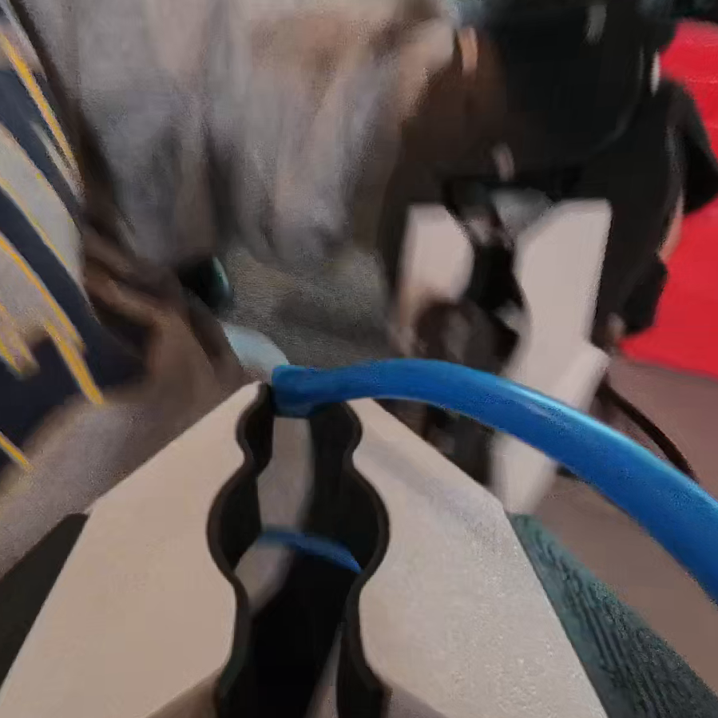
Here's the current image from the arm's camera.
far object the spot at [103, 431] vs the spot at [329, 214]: The spot at [329, 214].
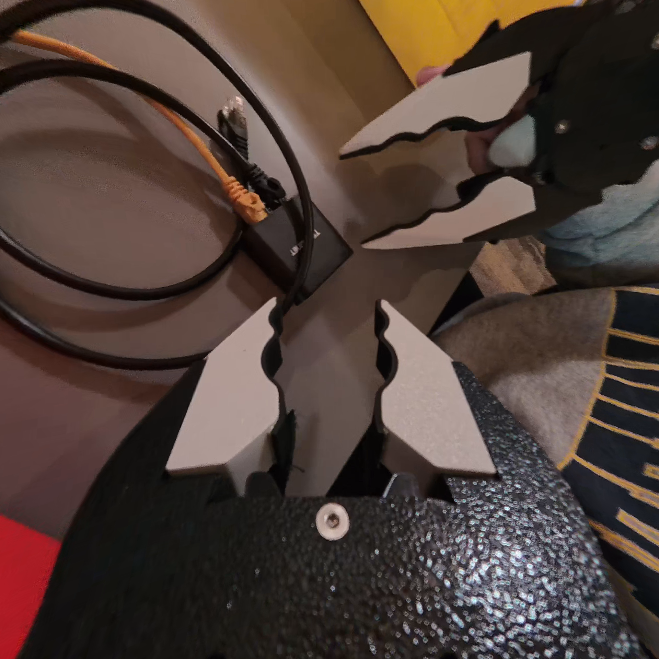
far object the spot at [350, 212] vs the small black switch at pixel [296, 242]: The spot at [350, 212].
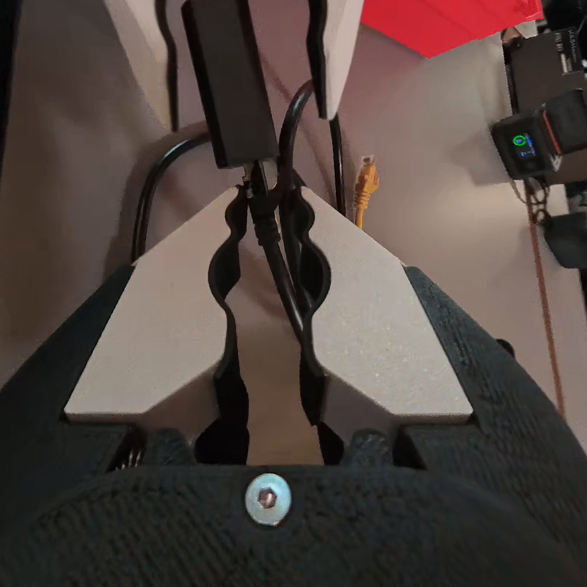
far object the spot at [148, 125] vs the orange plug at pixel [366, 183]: The orange plug at pixel [366, 183].
